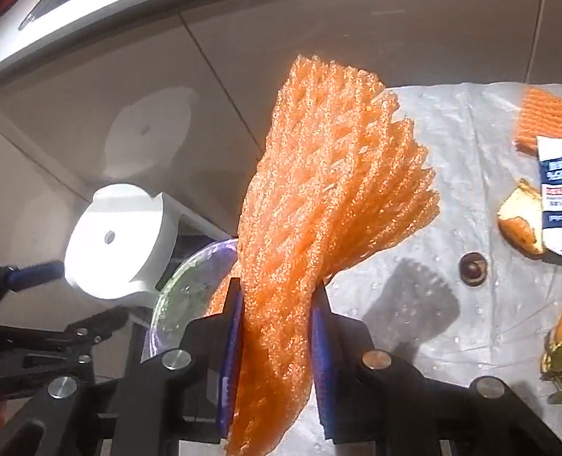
> Of the spot at (x=443, y=315) and the spot at (x=484, y=117), which has the smaller depth?
Closer: the spot at (x=443, y=315)
> Are the camera and the spot at (x=549, y=296) separated by more than 50 cm? Write 1 for yes and 0 for no.
0
> Depth-wise, the spot at (x=542, y=53) or the spot at (x=347, y=409): which comes first?
The spot at (x=347, y=409) is nearer.
> Please estimate how far the spot at (x=484, y=117) lies from the spot at (x=347, y=409).
Close to 34.9 cm.
